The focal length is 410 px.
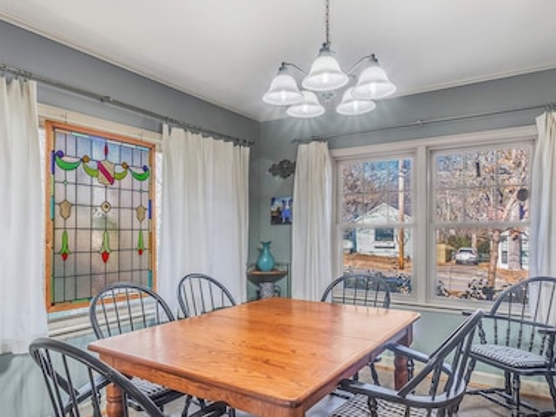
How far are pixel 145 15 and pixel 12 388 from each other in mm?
2358

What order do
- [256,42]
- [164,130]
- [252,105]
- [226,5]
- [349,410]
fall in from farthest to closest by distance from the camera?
1. [252,105]
2. [164,130]
3. [256,42]
4. [226,5]
5. [349,410]

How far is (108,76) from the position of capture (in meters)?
3.12

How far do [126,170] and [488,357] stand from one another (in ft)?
9.59

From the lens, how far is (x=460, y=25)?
2.66 metres

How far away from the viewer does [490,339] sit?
10.9 feet

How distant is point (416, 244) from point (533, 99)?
4.67 feet

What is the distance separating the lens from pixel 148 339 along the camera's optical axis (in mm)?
1914

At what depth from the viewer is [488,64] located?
324 centimetres

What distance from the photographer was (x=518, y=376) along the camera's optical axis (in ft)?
8.23

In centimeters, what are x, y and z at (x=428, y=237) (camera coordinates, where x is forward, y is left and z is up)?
(372, -134, -28)

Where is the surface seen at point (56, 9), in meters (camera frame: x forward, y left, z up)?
(2.44, 1.26, 1.12)

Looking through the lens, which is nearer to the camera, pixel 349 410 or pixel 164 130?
pixel 349 410

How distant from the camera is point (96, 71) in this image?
3.03m

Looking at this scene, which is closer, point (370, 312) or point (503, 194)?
point (370, 312)

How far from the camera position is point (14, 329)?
231 centimetres

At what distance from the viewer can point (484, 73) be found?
340cm

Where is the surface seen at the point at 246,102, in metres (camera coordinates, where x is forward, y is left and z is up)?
(4.11, 0.31, 1.00)

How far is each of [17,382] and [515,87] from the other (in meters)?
4.11

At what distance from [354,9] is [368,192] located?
6.53 feet

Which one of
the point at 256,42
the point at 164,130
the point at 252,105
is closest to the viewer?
the point at 256,42

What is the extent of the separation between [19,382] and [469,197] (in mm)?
3644

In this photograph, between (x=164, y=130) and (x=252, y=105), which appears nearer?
(x=164, y=130)
